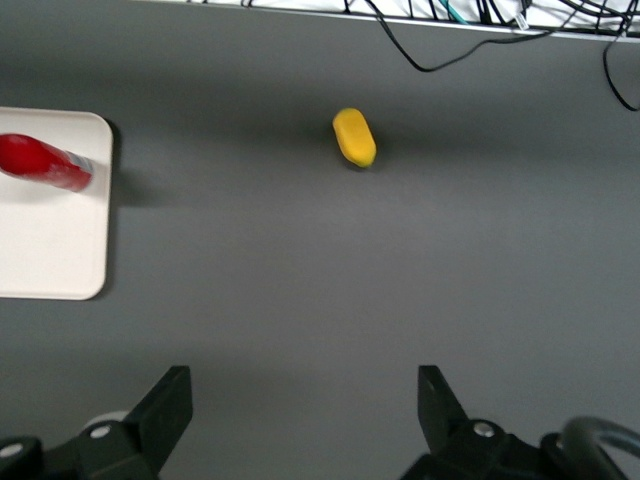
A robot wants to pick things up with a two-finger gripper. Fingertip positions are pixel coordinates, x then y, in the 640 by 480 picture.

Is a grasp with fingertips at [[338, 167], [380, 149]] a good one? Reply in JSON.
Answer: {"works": true}

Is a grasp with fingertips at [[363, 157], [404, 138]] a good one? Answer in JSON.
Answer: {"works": false, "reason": "finger_hits_object"}

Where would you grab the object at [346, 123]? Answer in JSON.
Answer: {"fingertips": [[323, 136], [381, 149]]}

